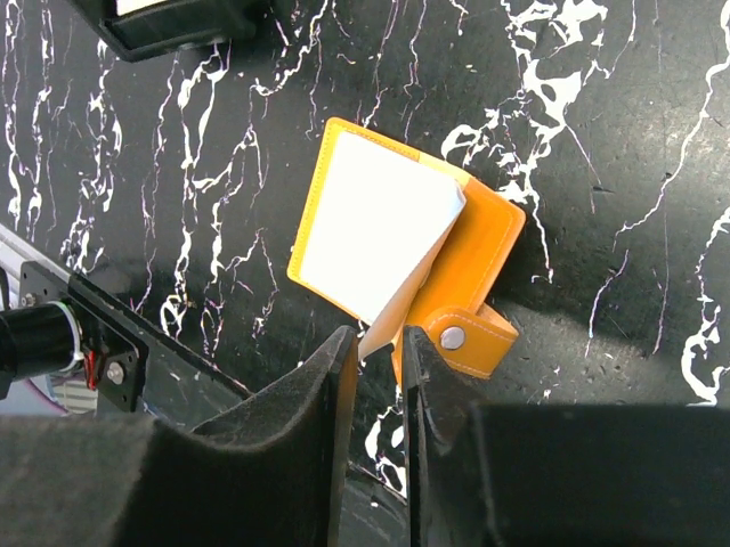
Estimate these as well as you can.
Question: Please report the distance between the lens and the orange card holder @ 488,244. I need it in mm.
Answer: 196 mm

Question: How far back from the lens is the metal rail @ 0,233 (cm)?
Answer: 55.1 cm

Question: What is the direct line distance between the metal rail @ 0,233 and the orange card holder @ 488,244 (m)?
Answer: 0.563 m

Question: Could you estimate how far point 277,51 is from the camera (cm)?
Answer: 31.0 cm

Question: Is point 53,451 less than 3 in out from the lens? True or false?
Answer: true

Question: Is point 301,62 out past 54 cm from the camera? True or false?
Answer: false

